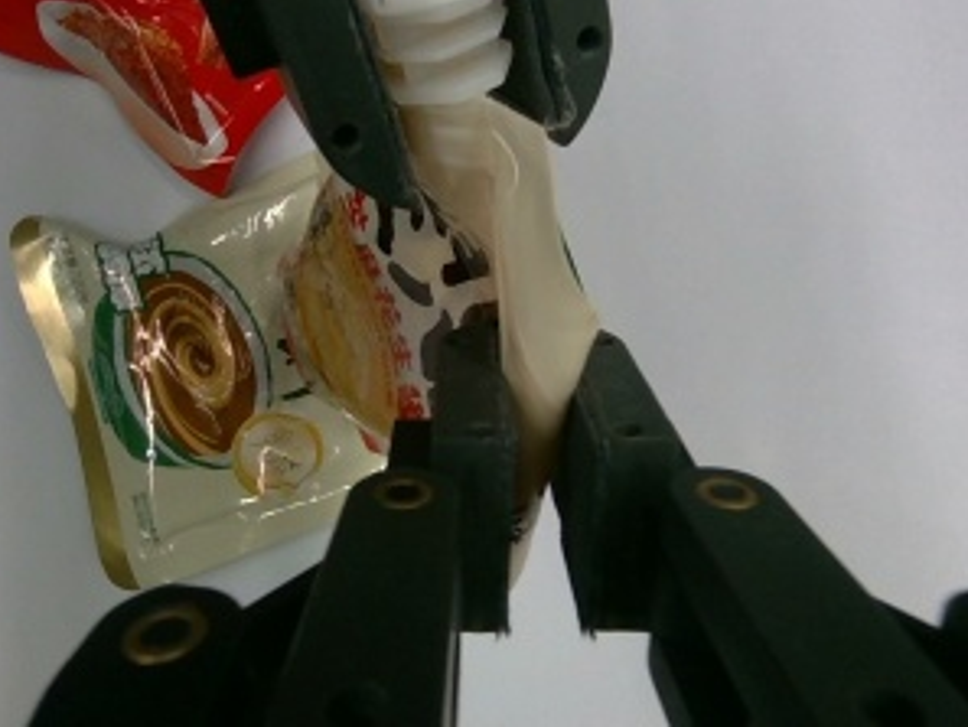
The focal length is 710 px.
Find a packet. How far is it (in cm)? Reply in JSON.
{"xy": [223, 454], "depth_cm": 22.5}
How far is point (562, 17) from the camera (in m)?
0.072
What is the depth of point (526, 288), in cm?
7.1
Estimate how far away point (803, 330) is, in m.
0.291
